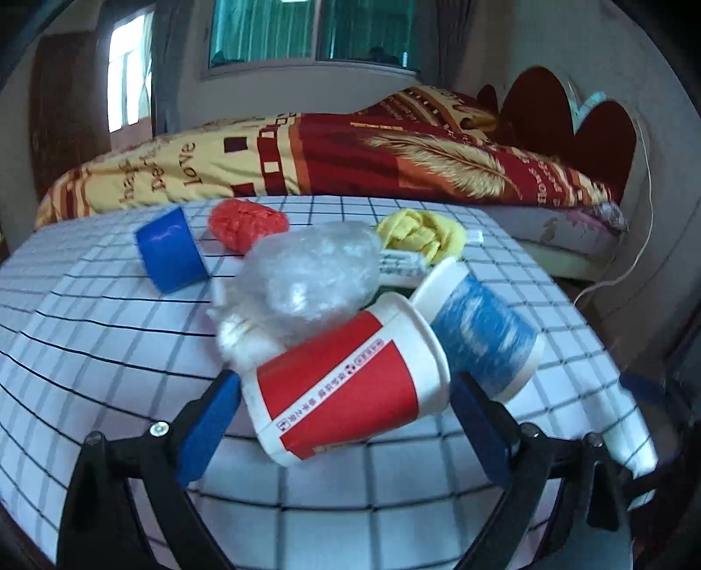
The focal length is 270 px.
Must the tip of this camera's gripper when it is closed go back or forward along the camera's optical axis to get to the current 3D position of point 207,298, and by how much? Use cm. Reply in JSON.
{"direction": "forward", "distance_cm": 9.1}

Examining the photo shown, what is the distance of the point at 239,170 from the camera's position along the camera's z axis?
41.6cm

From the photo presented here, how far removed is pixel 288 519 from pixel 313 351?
90mm

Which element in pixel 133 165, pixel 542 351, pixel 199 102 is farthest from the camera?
pixel 199 102

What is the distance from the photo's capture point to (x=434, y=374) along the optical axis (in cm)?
10.6

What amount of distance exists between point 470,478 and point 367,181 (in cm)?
45.1

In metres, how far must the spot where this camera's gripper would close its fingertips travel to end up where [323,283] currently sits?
0.044

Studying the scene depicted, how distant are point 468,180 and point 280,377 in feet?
1.664

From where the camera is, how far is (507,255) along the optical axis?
0.312 metres

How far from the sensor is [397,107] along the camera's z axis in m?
1.223

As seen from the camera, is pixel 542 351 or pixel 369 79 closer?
pixel 542 351

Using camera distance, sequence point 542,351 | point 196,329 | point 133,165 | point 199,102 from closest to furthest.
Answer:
point 542,351
point 196,329
point 133,165
point 199,102

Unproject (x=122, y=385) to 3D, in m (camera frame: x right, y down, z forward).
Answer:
(-0.163, 0.064, 0.142)

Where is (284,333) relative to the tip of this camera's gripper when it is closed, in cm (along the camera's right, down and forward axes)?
(-3.2, -1.6, 1.6)

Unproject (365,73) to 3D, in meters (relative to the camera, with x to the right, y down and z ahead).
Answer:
(0.156, -1.562, 1.361)

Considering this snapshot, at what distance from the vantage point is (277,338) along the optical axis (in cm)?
15.1

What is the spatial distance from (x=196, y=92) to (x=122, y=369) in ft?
7.002

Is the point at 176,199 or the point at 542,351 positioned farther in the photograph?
the point at 176,199

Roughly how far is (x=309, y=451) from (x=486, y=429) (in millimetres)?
74

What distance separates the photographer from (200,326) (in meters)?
0.196

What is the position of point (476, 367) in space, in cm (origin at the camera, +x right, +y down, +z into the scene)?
(7.3, 3.7, 12.9)

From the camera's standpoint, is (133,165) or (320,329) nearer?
(320,329)

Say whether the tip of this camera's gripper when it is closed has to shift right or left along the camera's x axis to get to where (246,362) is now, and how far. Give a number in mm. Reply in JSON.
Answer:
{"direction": "left", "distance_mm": 56}

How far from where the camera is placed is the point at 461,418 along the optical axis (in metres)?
0.094

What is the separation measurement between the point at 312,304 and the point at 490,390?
0.109 m

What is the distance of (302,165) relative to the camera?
0.426m

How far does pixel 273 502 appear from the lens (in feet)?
0.345
